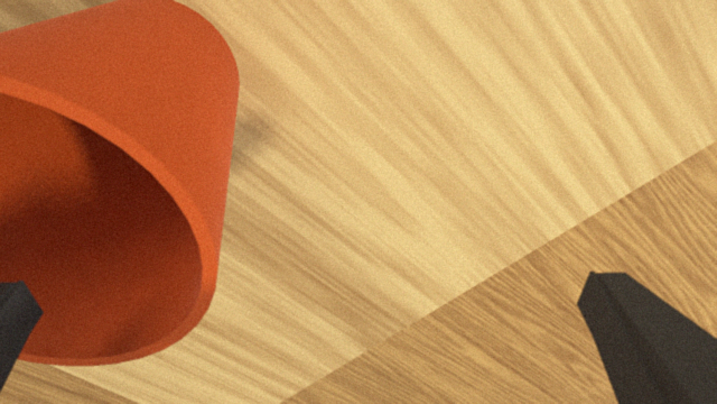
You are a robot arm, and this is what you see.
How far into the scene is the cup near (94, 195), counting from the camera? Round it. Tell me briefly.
0.15 metres.
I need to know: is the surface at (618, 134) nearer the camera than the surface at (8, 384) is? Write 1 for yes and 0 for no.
1
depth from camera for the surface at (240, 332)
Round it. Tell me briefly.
That's 0.25 metres.
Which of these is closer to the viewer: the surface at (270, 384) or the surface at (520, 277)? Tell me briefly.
Looks like the surface at (520, 277).
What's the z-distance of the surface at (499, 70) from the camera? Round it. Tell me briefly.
0.17 metres.
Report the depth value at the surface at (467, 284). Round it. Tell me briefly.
Close to 0.24 metres.
